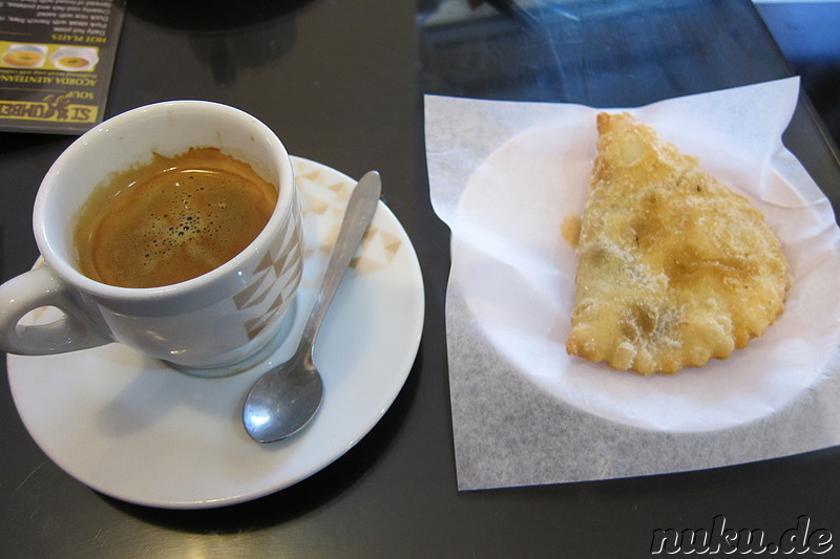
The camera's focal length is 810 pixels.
Input: Which is farther away in this picture, the cup rim or the metal teaspoon?
Output: The metal teaspoon
Input: How far from the spoon handle at pixel 342,251 is the metal teaspoon at pixel 299,372?
Output: 5.0 cm
Input: How much is the distance from the cup rim at pixel 186,284 to the fried pastry at pixel 667,259?
Output: 17.9 cm
